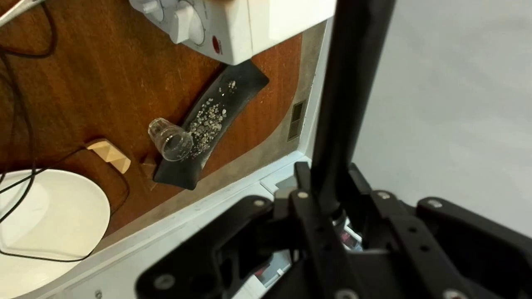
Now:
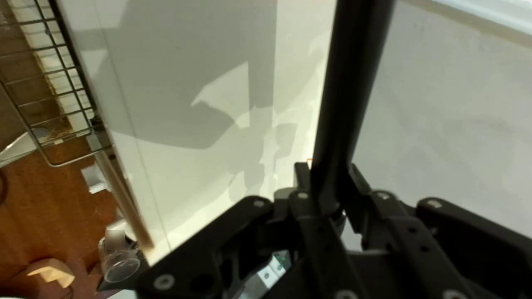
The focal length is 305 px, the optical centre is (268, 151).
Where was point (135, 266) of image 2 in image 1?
[187, 146]
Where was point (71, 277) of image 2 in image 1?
[128, 161]
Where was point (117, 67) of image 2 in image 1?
out of view
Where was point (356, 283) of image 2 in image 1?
on the gripper
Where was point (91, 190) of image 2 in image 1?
[145, 7]
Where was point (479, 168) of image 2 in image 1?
[504, 77]
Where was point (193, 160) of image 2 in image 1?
out of view
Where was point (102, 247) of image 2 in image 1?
[153, 130]
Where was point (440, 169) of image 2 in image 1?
[462, 87]
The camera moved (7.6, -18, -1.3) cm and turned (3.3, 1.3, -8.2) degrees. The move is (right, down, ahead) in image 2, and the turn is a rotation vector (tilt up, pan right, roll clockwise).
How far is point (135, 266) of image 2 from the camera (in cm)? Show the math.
Same point in image 1: (187, 146)
Lens distortion: small
With the camera's turn undone = (187, 146) rotated by (-3.3, -1.3, 8.2) degrees = (180, 151)
Disparity in y = 151 - 266 = -115 px
Pixels from centre = 151 - 151 = 0 px
Depth = (focal length * move down - pixels from centre * move ahead) / disparity = (305 * (-18) - 0 * (-1.3)) / (-115) = (-5490 - 0) / (-115) = -5490 / (-115) = 47.7 cm
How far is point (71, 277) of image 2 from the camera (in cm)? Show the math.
Same point in image 1: (128, 161)
Lens distortion: small
With the camera's turn undone = (128, 161) rotated by (-3.3, -1.3, 8.2) degrees = (118, 158)
Disparity in y = 158 - 277 = -119 px
Pixels from centre = 158 - 151 = 7 px
Depth = (focal length * move down - pixels from centre * move ahead) / disparity = (305 * (-18) - 7 * (-1.3)) / (-119) = (-5490 - (-9.1)) / (-119) = -5480.9 / (-119) = 46.1 cm
